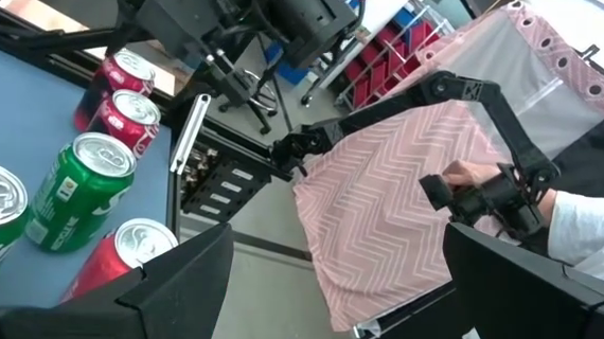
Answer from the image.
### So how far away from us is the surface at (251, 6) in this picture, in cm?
I'd estimate 33.5 centimetres.

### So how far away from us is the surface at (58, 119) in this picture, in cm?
I'd estimate 47.0 centimetres.

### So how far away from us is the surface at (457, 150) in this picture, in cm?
I'd estimate 202.7 centimetres.

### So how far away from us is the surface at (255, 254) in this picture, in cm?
I'd estimate 193.7 centimetres.

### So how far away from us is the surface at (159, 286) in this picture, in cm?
I'd estimate 6.6 centimetres.

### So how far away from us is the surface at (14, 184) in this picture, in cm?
I'd estimate 24.3 centimetres.

